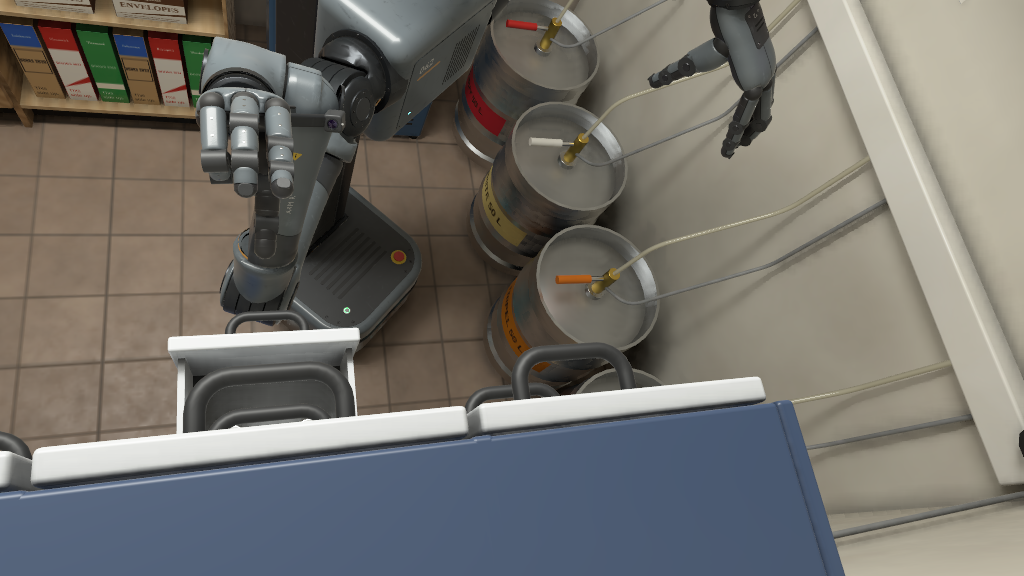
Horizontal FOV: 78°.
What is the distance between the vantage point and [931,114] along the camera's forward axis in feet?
4.004

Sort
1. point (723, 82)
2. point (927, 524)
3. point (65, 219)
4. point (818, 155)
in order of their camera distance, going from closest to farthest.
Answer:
point (927, 524) < point (818, 155) < point (723, 82) < point (65, 219)

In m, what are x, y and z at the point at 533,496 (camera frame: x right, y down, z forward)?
(0.007, 0.064, 0.194)

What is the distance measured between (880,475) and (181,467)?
59.05 inches

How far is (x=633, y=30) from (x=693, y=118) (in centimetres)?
49.1

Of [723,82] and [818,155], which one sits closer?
[818,155]

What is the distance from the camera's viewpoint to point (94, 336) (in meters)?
1.834

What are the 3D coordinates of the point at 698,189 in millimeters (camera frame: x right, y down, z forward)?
(551, -291, 1878)

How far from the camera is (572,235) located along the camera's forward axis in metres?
1.929

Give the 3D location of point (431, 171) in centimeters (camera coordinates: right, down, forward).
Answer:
(-30.6, -44.2, 241.5)

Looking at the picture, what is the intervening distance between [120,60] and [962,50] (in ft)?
6.954

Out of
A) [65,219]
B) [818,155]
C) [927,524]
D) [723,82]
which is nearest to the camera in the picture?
[927,524]

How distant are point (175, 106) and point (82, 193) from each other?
1.279 ft

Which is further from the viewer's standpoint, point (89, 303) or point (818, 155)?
point (89, 303)

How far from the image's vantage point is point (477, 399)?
32.7 cm

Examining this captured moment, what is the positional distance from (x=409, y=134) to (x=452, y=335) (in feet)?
2.596

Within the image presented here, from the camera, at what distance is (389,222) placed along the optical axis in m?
2.002

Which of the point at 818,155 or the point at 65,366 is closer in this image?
the point at 818,155

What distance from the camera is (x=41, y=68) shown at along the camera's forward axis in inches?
71.29

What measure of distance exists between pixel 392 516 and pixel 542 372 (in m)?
1.850

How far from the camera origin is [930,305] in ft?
3.877

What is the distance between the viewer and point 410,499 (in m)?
0.182

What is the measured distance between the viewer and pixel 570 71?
218.1 cm
